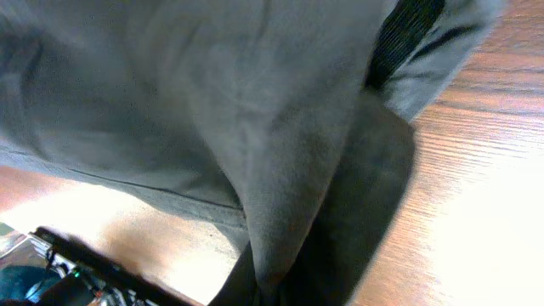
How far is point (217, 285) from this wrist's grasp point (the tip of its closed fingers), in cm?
27.6

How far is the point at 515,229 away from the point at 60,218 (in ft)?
2.023

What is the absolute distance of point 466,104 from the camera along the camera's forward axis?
14.4 cm

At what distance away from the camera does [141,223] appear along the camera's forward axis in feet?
1.175

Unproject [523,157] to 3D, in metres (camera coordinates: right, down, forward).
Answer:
(0.132, 0.003, 0.142)

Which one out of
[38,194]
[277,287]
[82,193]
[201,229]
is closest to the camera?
[277,287]

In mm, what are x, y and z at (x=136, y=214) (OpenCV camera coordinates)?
(-172, 80, 355)

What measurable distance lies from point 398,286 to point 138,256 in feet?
1.155

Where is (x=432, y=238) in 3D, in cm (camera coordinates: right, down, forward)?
(10.8, 5.7, 18.2)

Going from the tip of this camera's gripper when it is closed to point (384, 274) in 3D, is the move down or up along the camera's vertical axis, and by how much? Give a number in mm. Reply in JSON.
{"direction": "down", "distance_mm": 59}

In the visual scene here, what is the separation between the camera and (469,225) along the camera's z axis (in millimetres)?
168

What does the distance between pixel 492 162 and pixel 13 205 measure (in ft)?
2.679

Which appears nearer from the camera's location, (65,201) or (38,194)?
(65,201)

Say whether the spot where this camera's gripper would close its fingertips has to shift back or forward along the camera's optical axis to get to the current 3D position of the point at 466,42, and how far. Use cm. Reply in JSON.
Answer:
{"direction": "forward", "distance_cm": 3.4}

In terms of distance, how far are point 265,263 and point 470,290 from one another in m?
0.188

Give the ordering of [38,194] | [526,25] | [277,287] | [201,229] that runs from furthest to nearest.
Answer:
1. [38,194]
2. [201,229]
3. [526,25]
4. [277,287]

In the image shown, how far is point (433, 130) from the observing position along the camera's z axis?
156 mm

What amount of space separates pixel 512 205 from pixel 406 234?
61 millimetres

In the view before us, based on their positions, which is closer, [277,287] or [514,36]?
[277,287]

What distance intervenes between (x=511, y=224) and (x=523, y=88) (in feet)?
0.258

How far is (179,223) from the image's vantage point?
1.037 ft

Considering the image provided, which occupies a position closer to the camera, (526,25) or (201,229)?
(526,25)

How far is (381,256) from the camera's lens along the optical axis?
8.15 inches

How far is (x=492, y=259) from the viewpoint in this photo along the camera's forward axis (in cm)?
17.0

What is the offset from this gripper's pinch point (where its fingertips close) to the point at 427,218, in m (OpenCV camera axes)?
(0.103, 0.008, 0.084)

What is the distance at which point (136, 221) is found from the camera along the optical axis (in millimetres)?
362

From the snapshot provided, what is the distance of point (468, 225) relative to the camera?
0.168 meters
